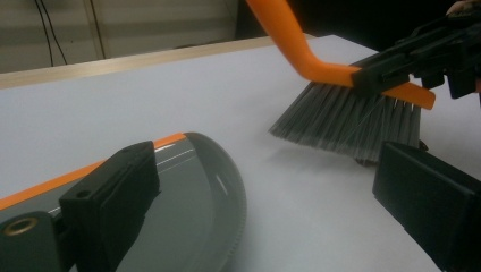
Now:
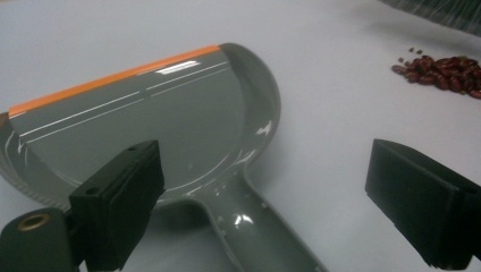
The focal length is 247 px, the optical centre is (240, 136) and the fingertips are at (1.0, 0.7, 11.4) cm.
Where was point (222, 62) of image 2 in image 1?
[189, 150]
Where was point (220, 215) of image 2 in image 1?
out of view
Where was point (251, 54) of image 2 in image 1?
[213, 143]
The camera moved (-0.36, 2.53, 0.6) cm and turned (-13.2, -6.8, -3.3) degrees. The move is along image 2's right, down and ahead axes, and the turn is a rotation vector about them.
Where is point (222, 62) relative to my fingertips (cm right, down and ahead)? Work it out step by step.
Match in image 1: (189, 150)
Lens distortion: small
With the camera's turn undone = (189, 150) rotated by (13.2, 6.8, 3.3) degrees = (219, 91)
Disparity in y = 91 - 62 = 29 px
Pixels from centre = 91 - 136 = -45 px
Depth = (focal length * move down - pixels from centre * move ahead) / disparity = (247 * 2.53 - (-45) * 0.6) / 29 = (624.91 - (-27)) / 29 = 651.91 / 29 = 22.5 cm
Right of the camera = (x - centre x) * depth / focal length = (222 - 240) * 22.5 / 247 = -1.6 cm
Down from the camera = (y - centre y) * depth / focal length = (62 - 136) * 22.5 / 247 = -6.7 cm
Offset = (right, down, depth) - fingertips = (-1.6, -6.7, 22.5) - (1.0, 0.7, 11.4) = (-2.6, -7.4, 11.1) cm
Is that point where the fingertips would close? no
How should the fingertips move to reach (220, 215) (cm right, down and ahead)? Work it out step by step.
Match in image 1: out of view, so can't triangulate
Estimated depth ≈ 13.9 cm
Right of the camera = (x - centre x) * depth / focal length = (220 - 240) * 13.9 / 247 = -1.1 cm
Down from the camera = (y - centre y) * depth / focal length = (215 - 136) * 13.9 / 247 = 4.4 cm
Offset = (right, down, depth) - fingertips = (-1.1, 4.4, 13.9) - (1.0, 0.7, 11.4) = (-2.1, 3.7, 2.5) cm
Is that point where the fingertips would close? no
